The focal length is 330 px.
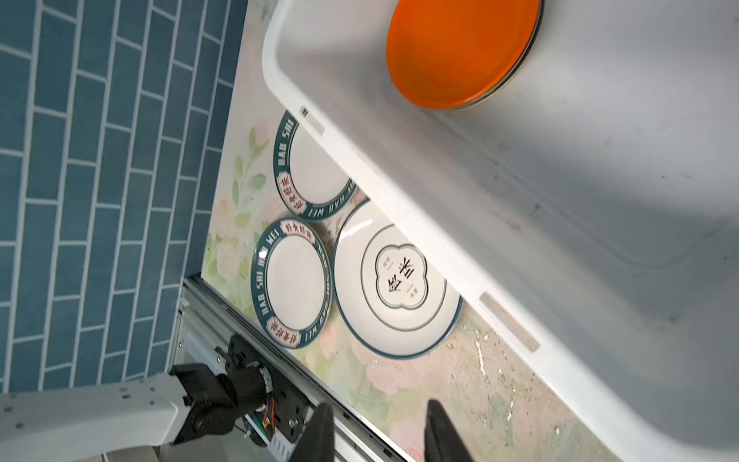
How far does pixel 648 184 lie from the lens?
10.10 inches

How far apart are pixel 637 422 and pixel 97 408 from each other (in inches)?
16.66

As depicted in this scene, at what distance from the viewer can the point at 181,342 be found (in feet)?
2.331

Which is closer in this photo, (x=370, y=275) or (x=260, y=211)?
(x=370, y=275)

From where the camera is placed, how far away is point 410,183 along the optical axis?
24.1 centimetres

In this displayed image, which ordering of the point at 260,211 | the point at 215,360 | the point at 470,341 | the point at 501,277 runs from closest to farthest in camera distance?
the point at 501,277
the point at 470,341
the point at 260,211
the point at 215,360

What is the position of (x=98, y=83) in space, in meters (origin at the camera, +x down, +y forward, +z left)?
(-0.212, 0.508, 0.416)

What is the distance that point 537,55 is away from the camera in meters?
0.305

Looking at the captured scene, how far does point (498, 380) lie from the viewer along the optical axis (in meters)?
0.326

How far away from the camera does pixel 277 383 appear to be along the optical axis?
0.507 meters

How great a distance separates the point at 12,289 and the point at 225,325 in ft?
1.005

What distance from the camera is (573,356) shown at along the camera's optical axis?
0.538 feet

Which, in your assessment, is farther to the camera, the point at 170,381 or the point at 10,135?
the point at 10,135

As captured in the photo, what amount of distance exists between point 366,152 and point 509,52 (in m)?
0.166

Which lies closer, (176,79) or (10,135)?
(10,135)

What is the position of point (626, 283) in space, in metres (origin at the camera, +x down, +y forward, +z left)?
(0.039, 0.263, -0.208)

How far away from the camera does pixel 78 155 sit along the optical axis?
515 mm

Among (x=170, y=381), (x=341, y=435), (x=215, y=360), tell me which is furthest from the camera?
(x=215, y=360)

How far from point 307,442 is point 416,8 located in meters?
0.375

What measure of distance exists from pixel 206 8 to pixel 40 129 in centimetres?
31.8

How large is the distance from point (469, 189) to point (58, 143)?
59.4cm

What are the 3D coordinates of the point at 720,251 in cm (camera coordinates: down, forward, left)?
(1.3, 23.3, -25.3)

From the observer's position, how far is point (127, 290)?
0.628 m
